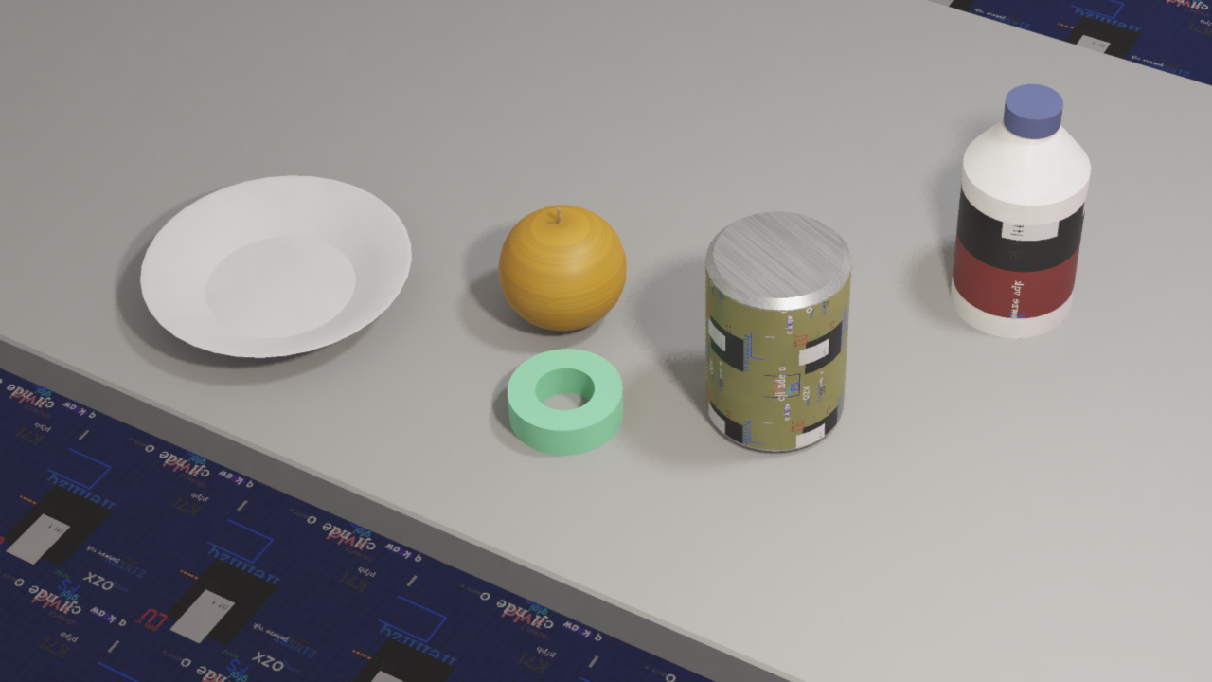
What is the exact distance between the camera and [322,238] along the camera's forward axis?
53.90 inches

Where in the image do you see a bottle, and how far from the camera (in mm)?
(1020,219), 1238 mm

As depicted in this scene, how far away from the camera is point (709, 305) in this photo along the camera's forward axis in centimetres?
119.9

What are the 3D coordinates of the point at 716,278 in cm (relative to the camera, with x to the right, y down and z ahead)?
(5.5, -3.2, 118.2)

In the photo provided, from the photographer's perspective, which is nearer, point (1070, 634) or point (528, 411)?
point (1070, 634)

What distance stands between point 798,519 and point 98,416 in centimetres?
133.7

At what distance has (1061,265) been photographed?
1.269m

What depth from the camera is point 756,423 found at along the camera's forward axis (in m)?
1.225

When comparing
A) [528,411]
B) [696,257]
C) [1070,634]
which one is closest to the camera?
[1070,634]

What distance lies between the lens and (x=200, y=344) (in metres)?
1.284

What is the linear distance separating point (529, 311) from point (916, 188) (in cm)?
26.0

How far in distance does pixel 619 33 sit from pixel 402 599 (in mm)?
848

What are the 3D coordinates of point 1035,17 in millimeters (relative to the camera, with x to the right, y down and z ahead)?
(517, -389, 2830)

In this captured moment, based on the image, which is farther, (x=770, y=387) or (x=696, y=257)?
(x=696, y=257)

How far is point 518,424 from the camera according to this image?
1.247 m

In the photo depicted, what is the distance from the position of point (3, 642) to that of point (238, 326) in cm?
97.9

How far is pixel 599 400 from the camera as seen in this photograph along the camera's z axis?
124.7 centimetres

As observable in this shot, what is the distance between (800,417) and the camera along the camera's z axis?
122.1 cm

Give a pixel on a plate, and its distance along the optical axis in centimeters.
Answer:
(276, 266), 135.4 centimeters
